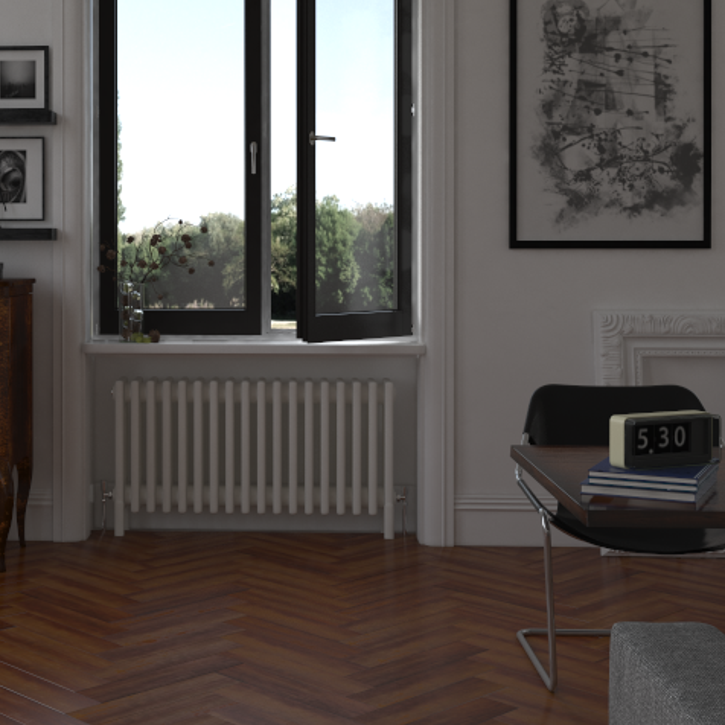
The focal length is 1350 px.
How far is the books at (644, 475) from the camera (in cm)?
331.3
